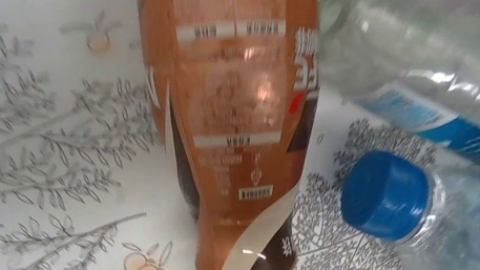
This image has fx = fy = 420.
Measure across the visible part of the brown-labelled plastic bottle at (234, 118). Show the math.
Actual size ≈ 5.0 cm
Opposite edges: (155, 122), (314, 116)
Size in the image = √((314 - 155)² + (122 - 116)²) = 159 px
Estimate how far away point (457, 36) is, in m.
0.140
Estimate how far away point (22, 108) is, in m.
0.153
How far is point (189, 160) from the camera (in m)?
0.126
